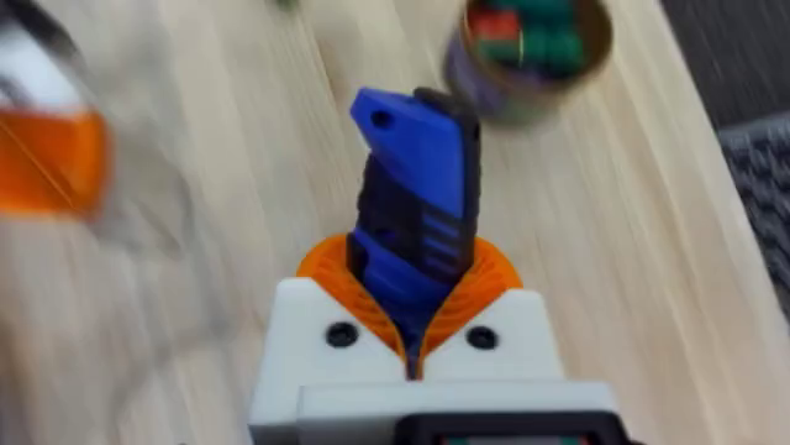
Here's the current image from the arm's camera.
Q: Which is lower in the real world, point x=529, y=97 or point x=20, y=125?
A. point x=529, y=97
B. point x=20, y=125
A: A.
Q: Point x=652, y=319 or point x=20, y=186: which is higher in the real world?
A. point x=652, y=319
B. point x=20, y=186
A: B.
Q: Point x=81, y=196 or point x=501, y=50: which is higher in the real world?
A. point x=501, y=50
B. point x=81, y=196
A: B.
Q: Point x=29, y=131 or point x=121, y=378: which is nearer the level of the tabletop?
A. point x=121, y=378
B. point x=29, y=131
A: A.
